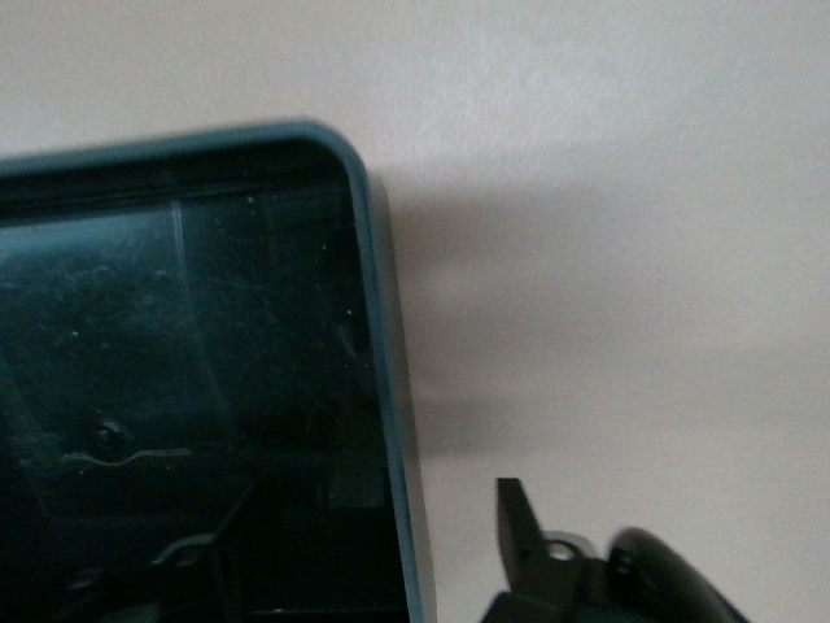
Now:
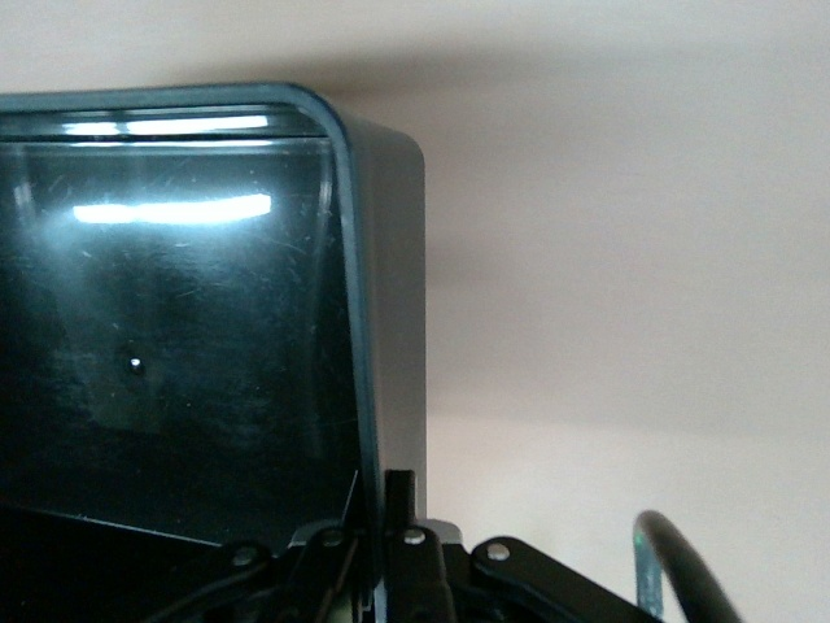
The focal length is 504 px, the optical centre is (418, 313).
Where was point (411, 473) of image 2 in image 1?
on the gripper
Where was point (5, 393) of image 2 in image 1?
out of view
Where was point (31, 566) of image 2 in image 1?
out of view
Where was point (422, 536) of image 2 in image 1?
on the gripper
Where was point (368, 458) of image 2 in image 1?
moved
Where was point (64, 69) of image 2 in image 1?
out of view
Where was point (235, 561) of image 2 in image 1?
on the gripper
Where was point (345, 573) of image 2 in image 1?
on the gripper
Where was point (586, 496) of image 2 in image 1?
out of view
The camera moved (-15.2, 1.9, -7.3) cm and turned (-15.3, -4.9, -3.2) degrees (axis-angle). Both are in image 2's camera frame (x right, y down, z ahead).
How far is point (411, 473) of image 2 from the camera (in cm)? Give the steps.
Same point in image 1: it moves with the camera, so can't triangulate
Estimated depth ≈ 15.4 cm
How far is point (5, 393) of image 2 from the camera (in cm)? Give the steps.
Same point in image 1: out of view, so can't triangulate
Estimated depth ≈ 28.1 cm
